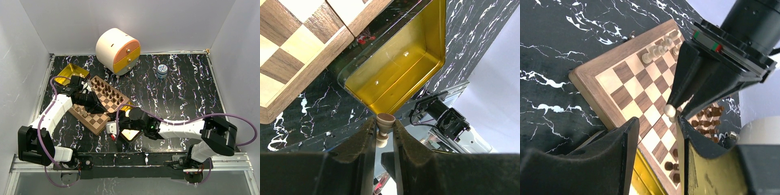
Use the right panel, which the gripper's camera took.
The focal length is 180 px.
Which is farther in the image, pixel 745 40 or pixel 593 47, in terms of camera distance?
pixel 593 47

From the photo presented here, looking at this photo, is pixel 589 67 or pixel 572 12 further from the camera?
pixel 572 12

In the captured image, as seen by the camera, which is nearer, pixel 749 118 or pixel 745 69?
pixel 745 69

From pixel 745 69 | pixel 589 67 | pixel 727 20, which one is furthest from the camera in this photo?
pixel 589 67

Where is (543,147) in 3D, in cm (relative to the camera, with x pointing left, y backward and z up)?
(12.8, -22.3, -6.1)

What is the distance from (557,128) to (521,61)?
92mm

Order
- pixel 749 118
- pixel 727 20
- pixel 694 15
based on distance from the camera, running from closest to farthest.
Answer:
1. pixel 727 20
2. pixel 694 15
3. pixel 749 118

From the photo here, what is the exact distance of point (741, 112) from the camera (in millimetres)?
657

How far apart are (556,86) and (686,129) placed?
0.206m

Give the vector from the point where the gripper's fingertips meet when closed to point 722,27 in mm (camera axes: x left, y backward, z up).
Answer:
(-67, -21, 89)

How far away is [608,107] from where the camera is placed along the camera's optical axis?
26.2 cm

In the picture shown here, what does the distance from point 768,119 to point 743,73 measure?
404mm

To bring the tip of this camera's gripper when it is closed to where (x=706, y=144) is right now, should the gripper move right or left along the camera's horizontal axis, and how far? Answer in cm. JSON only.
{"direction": "right", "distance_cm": 2.1}

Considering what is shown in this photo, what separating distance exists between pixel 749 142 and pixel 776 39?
0.333 metres

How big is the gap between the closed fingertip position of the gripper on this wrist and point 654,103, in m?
0.173

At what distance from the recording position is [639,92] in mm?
307

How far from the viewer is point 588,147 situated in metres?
0.082

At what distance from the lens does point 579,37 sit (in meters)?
0.282

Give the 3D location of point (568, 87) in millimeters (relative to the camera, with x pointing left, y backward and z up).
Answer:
(113, -257, 14)

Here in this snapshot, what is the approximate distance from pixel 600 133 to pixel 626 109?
0.172ft

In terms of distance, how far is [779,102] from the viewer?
0.579 meters

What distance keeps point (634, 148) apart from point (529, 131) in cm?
15.6

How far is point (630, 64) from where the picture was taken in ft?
1.006

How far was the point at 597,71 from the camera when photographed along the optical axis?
263 millimetres

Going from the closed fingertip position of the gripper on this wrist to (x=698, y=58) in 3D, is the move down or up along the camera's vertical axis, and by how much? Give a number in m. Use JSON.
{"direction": "up", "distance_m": 0.057}

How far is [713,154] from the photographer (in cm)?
6.5

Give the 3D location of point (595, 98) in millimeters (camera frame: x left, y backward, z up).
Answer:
(75, -253, -2)
